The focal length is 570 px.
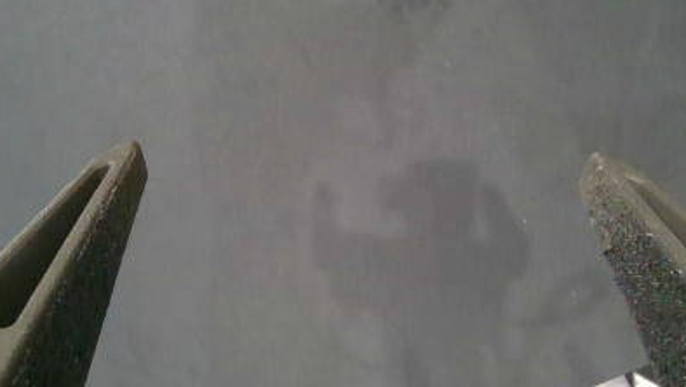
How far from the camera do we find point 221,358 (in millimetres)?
390

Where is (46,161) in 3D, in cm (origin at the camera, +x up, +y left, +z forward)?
(2.3, 21.0, 38.9)

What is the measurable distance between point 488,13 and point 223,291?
0.822 ft

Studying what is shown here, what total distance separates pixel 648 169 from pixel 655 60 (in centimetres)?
6.6

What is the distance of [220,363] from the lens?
15.40 inches

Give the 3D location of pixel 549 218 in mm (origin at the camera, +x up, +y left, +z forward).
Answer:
(-16, -128, 359)

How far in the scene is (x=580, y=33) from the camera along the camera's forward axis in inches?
13.65

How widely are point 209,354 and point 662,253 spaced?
0.344 metres

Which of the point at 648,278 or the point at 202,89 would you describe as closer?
the point at 648,278

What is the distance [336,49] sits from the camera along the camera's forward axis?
0.363 metres

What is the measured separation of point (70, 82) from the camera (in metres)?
0.382

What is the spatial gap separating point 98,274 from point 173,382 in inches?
13.00

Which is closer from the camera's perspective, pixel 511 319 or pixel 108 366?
pixel 511 319

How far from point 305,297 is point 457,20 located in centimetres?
20.4

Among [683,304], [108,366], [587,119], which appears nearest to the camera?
[683,304]

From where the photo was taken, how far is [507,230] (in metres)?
0.362

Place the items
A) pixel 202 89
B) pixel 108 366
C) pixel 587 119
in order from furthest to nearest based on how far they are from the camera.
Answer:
pixel 108 366 > pixel 202 89 > pixel 587 119

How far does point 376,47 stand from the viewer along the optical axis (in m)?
0.360

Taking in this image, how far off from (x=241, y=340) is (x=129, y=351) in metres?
0.083

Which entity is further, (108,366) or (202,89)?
(108,366)

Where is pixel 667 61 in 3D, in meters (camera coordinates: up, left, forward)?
(0.079, -0.194, 0.343)

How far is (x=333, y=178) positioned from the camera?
371mm

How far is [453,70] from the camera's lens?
0.356m
